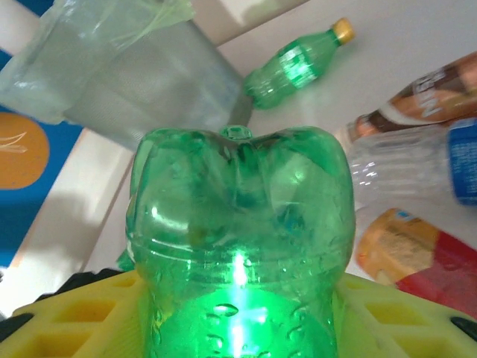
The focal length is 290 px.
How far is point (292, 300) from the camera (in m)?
0.064
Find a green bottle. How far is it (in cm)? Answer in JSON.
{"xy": [302, 61], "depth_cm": 37.6}
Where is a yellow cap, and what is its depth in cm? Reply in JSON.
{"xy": [343, 30], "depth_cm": 36.0}
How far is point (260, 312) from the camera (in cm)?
6.3
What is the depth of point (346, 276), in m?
0.084
